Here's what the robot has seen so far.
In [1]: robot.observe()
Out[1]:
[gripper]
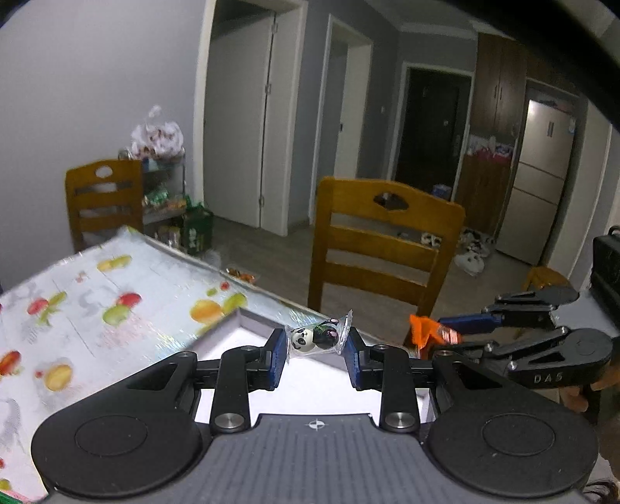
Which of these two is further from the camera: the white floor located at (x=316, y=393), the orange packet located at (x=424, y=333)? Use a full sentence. Checking the white floor located at (x=316, y=393) against the orange packet located at (x=424, y=333), the farther from the camera turns out to be the white floor.
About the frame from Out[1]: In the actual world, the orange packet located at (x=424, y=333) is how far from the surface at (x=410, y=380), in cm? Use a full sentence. The Euclidean distance from the orange packet located at (x=424, y=333) to the surface at (x=410, y=380) measures 15 cm.
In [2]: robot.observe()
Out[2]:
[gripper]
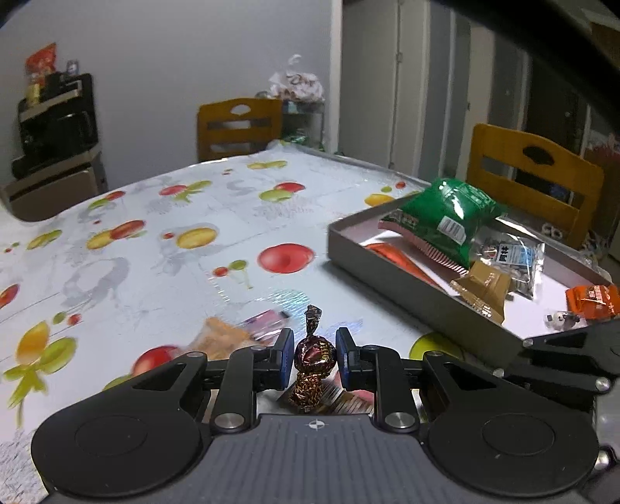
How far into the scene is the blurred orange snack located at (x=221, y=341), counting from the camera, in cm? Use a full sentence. Seen from the camera, the blurred orange snack located at (x=221, y=341) lies at a depth of 17 cm.
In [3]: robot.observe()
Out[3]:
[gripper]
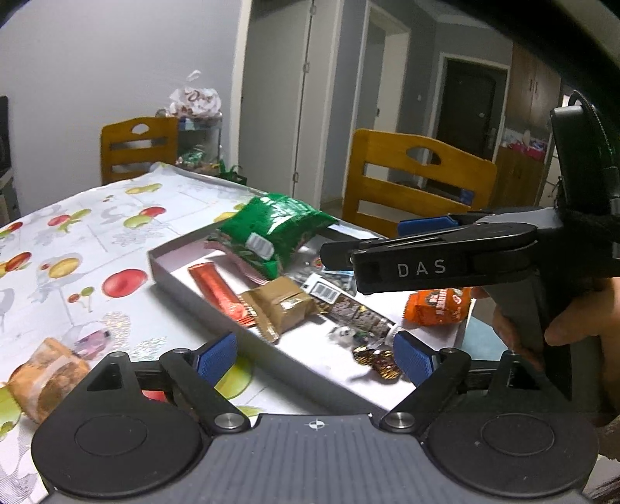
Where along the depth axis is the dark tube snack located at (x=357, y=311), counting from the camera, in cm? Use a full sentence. The image puts the dark tube snack located at (x=357, y=311) at a depth of 26 cm.
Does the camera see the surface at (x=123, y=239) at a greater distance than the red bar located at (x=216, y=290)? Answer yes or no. Yes
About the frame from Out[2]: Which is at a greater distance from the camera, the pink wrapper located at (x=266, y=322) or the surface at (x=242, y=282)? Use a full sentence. Measured from the camera, the farther of the pink wrapper located at (x=266, y=322) and the surface at (x=242, y=282) is the surface at (x=242, y=282).
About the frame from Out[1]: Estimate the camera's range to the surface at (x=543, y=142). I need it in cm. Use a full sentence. The image puts the surface at (x=543, y=142) at a depth of 206 cm.
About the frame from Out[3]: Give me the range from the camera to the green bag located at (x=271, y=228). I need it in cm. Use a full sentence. The distance between the lens and the green bag located at (x=271, y=228) is 30 cm.
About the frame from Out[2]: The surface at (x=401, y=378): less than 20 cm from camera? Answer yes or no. Yes
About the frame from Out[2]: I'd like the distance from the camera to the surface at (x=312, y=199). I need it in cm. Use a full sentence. The surface at (x=312, y=199) has a depth from the camera of 44 cm.
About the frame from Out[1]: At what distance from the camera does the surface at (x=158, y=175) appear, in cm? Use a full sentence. The surface at (x=158, y=175) sits 130 cm from the camera.
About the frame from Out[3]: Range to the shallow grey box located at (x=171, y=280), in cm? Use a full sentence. The shallow grey box located at (x=171, y=280) has a depth from the camera of 25 cm.
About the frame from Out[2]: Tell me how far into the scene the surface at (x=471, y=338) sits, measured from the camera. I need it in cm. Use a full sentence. The surface at (x=471, y=338) appears at a camera distance of 19 cm.
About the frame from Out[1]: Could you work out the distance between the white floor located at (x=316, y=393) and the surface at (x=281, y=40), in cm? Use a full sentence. The vector from the white floor located at (x=316, y=393) to the surface at (x=281, y=40) has a length of 254 cm.
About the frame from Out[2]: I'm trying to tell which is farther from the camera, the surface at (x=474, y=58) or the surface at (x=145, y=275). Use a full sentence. Between the surface at (x=474, y=58) and the surface at (x=145, y=275), the object deeper in the scene is the surface at (x=474, y=58).
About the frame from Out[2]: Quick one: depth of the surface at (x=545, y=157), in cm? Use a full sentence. The image puts the surface at (x=545, y=157) at a depth of 58 cm.
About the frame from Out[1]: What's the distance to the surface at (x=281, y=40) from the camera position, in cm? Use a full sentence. Looking through the camera, the surface at (x=281, y=40) is about 186 cm away.
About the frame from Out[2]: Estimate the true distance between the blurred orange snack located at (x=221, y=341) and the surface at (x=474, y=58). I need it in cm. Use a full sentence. Taking depth into account, the blurred orange snack located at (x=221, y=341) and the surface at (x=474, y=58) are 373 cm apart.
